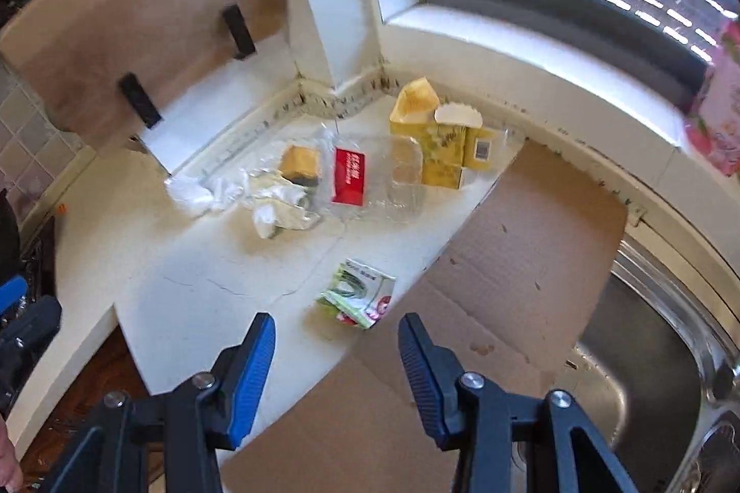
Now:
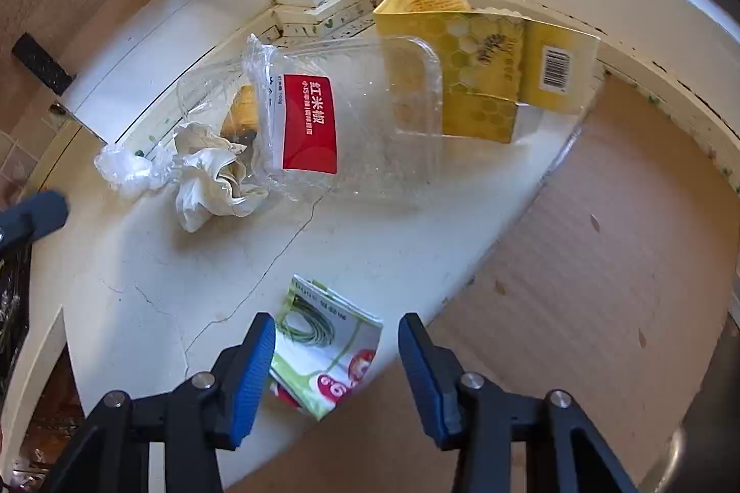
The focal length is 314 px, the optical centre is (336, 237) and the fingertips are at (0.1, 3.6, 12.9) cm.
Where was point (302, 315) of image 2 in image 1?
[347, 282]
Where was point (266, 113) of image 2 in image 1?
[328, 170]
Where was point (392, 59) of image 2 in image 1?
[396, 144]
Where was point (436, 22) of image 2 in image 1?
[421, 127]
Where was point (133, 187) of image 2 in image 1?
[198, 209]
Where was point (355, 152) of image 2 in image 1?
[371, 193]
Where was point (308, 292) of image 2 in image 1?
[353, 266]
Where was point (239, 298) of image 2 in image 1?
[302, 279]
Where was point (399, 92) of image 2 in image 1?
[399, 162]
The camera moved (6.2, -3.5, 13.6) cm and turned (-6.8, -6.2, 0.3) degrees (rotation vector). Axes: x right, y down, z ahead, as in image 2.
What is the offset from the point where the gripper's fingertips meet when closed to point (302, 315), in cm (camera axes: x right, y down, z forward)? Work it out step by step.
In image 1: (347, 282)
Lens distortion: small
Without the rotation = (347, 282) rotated by (6.8, 6.2, -0.3) degrees = (381, 244)
Shift in x = 381 - 302 = 79 px
Pixels from centre = 381 - 336 = 45 px
Depth = (focal length · move right - pixels from centre · move ahead) / shift = (314 · 6.2 - 45 · 13.6) / 79 = (1946.8 - 612) / 79 = 1334.8 / 79 = 16.9 cm
Right of the camera = (x - centre x) · depth / focal length = (302 - 336) · 16.9 / 314 = -1.8 cm
Down from the camera = (y - centre y) · depth / focal length = (315 - 237) · 16.9 / 314 = 4.2 cm
Offset = (right, down, depth) - fingertips = (-1.8, 4.2, 16.9) - (0.1, 3.6, 12.9) = (-1.9, 0.6, 4.0) cm
Would the fingertips close on that exact spot? no
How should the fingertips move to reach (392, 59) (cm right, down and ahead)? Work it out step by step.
In image 1: (396, 144)
Lens distortion: noticeable, but triangulation still works here
Without the rotation = (396, 144) rotated by (6.8, 6.2, -0.3) degrees = (435, 98)
Shift in x = 435 - 392 = 43 px
Pixels from centre = 435 - 336 = 99 px
Depth = (focal length · move right - pixels from centre · move ahead) / shift = (314 · 6.2 - 99 · 13.6) / 43 = (1946.8 - 1346.4) / 43 = 600.4 / 43 = 14.0 cm
Right of the camera ≈ 2.9 cm
Down from the camera ≈ -9.1 cm
Offset = (right, down, depth) - fingertips = (2.9, -9.1, 14.0) - (0.1, 3.6, 12.9) = (2.8, -12.7, 1.1) cm
Would the fingertips close on that exact spot? no
